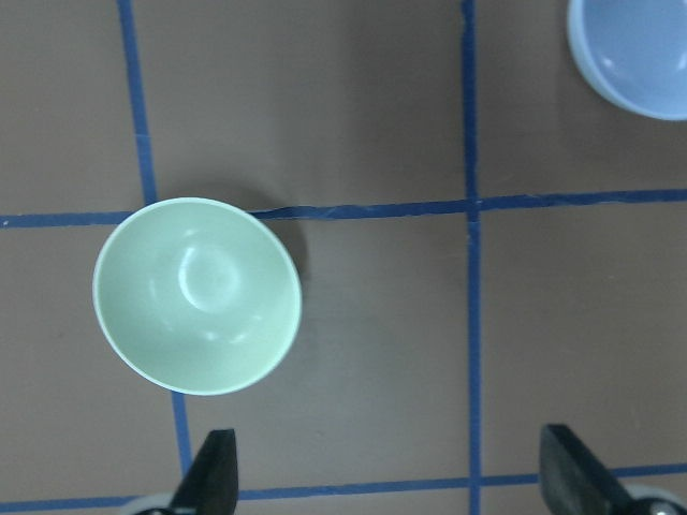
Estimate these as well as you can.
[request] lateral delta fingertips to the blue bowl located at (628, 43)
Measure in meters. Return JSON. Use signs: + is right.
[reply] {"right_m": 0.187}
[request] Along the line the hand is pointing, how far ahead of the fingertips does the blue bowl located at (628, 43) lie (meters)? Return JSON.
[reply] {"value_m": 0.218}
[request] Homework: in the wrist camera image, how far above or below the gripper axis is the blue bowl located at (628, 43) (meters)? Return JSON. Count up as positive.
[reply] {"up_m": 0.189}
